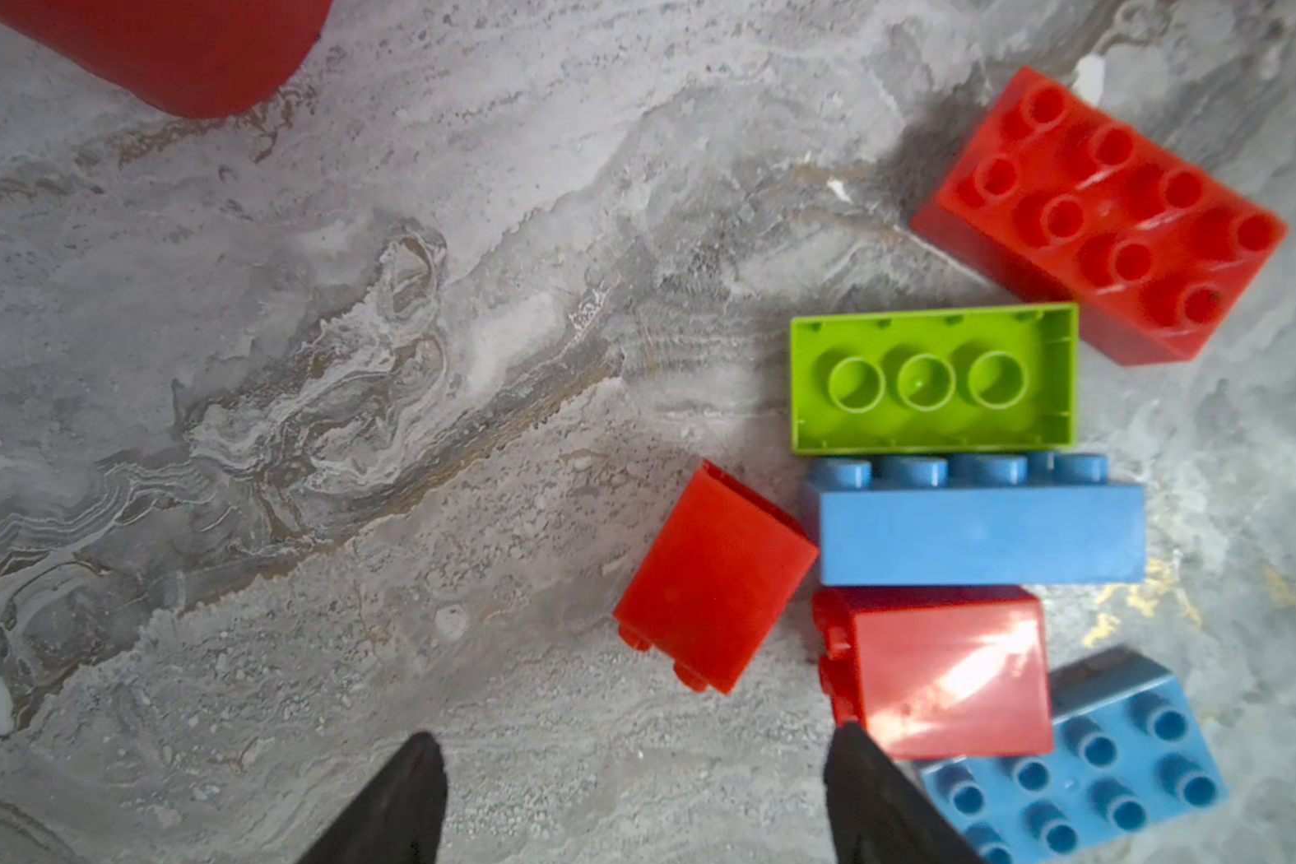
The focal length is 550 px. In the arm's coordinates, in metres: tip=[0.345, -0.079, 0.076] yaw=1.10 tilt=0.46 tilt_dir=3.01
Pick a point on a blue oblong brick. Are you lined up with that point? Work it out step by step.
Blue oblong brick: pixel (980, 528)
Where the gripper would land: (655, 665)
Offset right in the image ≈ 0.070 m
Offset up in the image ≈ 0.033 m
Image right, in the arm's axes = (cos(yaw), sin(yaw)) = (cos(1.10), sin(1.10)) = (0.454, 0.891)
Image up, in the arm's axes = (-sin(yaw), cos(yaw)) = (-0.891, 0.454)
Move = offset right × image right + offset up × image up = 0.070 × (0.454, 0.891) + 0.033 × (-0.891, 0.454) = (0.002, 0.077) m
Target = tip + move = (0.345, -0.079) + (0.002, 0.077) = (0.347, -0.002) m
Length of the move = √(0.002² + 0.077²) = 0.077 m
Lined up (within 0.02 m)? 0.077 ≥ 0.02, so no
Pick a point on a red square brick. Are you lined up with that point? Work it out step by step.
Red square brick: pixel (714, 573)
Where the gripper would land: (655, 665)
Offset right in the image ≈ 0.015 m
Offset up in the image ≈ 0.022 m
Image right, in the arm's axes = (cos(yaw), sin(yaw)) = (cos(1.10), sin(1.10)) = (0.454, 0.891)
Image up, in the arm's axes = (-sin(yaw), cos(yaw)) = (-0.891, 0.454)
Move = offset right × image right + offset up × image up = 0.015 × (0.454, 0.891) + 0.022 × (-0.891, 0.454) = (-0.013, 0.023) m
Target = tip + move = (0.345, -0.079) + (-0.013, 0.023) = (0.332, -0.056) m
Length of the move = √((-0.013)² + 0.023²) = 0.026 m
Lined up (within 0.02 m)? 0.026 ≥ 0.02, so no
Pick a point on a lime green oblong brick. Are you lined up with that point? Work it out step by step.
Lime green oblong brick: pixel (932, 378)
Where the gripper would land: (655, 665)
Offset right in the image ≈ 0.067 m
Offset up in the image ≈ 0.064 m
Image right, in the arm's axes = (cos(yaw), sin(yaw)) = (cos(1.10), sin(1.10)) = (0.454, 0.891)
Image up, in the arm's axes = (-sin(yaw), cos(yaw)) = (-0.891, 0.454)
Move = offset right × image right + offset up × image up = 0.067 × (0.454, 0.891) + 0.064 × (-0.891, 0.454) = (-0.027, 0.089) m
Target = tip + move = (0.345, -0.079) + (-0.027, 0.089) = (0.318, 0.010) m
Length of the move = √((-0.027)² + 0.089²) = 0.093 m
Lined up (within 0.02 m)? 0.093 ≥ 0.02, so no
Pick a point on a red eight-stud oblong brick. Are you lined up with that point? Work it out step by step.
Red eight-stud oblong brick: pixel (1099, 216)
Where the gripper would land: (655, 665)
Offset right in the image ≈ 0.098 m
Offset up in the image ≈ 0.096 m
Image right, in the arm's axes = (cos(yaw), sin(yaw)) = (cos(1.10), sin(1.10)) = (0.454, 0.891)
Image up, in the arm's axes = (-sin(yaw), cos(yaw)) = (-0.891, 0.454)
Move = offset right × image right + offset up × image up = 0.098 × (0.454, 0.891) + 0.096 × (-0.891, 0.454) = (-0.041, 0.131) m
Target = tip + move = (0.345, -0.079) + (-0.041, 0.131) = (0.304, 0.052) m
Length of the move = √((-0.041)² + 0.131²) = 0.137 m
Lined up (within 0.02 m)? 0.137 ≥ 0.02, so no
